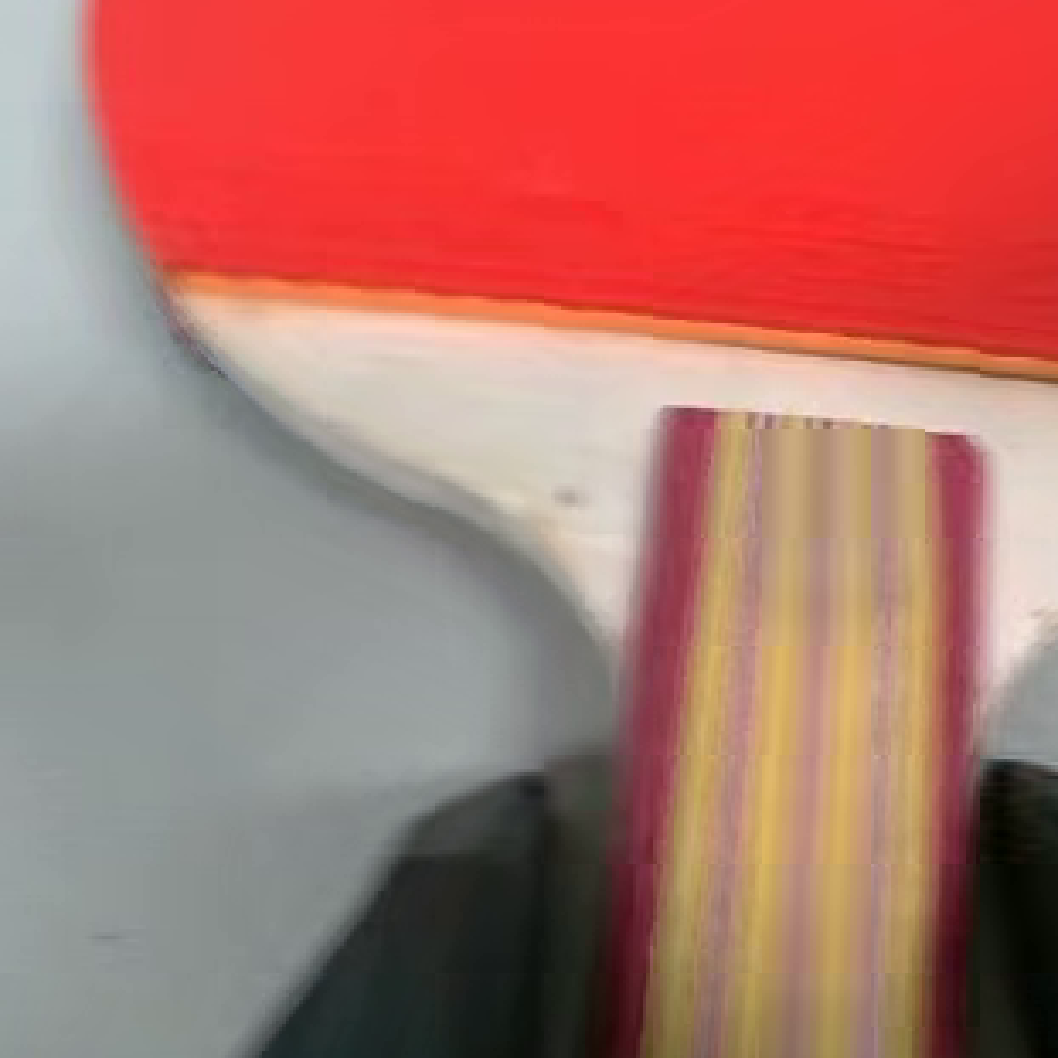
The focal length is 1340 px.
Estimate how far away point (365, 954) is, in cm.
7.1
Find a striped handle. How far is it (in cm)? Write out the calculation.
Pixel: (794, 770)
Opposite edges: (610, 961), (960, 966)
Size in the image = √((960 − 610)² + (966 − 961)²) = 350 px
Physical size ≈ 2.2 cm
Distance from the camera = focal length × physical size ÷ size in the image = 1340 × 2.2 ÷ 350 = 8.4 cm
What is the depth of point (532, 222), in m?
0.108
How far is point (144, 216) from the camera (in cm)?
10.7
